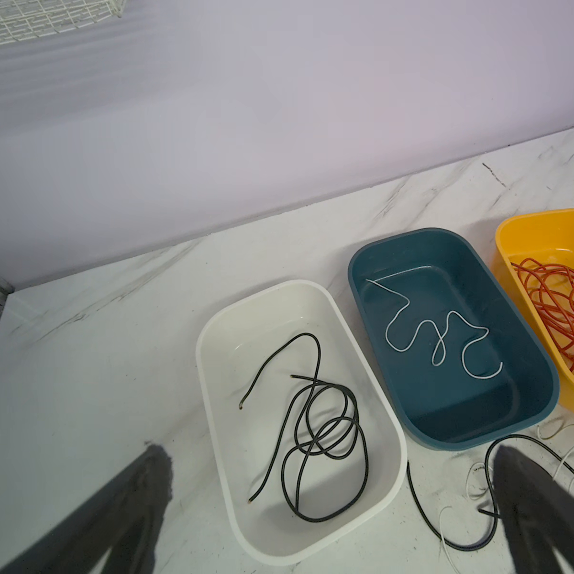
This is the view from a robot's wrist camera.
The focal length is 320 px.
> If you pull the blue tray at (456, 411) toward the centre of the photo, on which side of it are you, left or right?
Left
> Is the right half of the image free of the part of the blue tray at (456, 411)?
No
